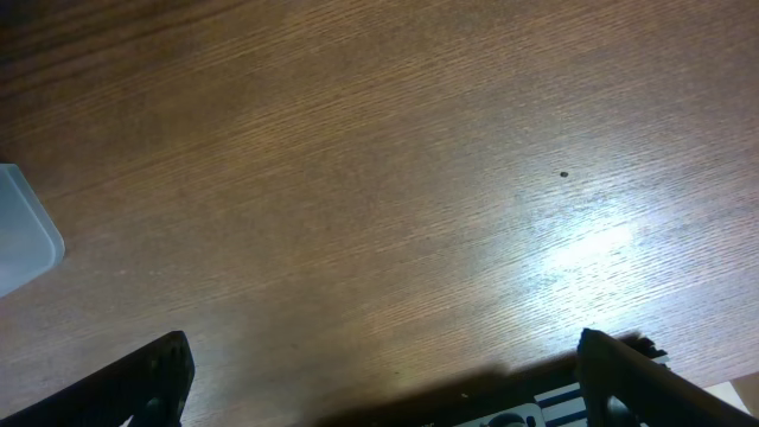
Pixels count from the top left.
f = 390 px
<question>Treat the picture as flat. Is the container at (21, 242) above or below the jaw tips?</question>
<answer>above</answer>
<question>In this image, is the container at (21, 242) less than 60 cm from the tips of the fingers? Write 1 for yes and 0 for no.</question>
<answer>1</answer>
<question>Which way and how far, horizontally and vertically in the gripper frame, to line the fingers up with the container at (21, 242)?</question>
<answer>left 24.9 cm; down 5.9 cm</answer>
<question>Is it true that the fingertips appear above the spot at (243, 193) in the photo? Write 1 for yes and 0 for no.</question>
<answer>0</answer>
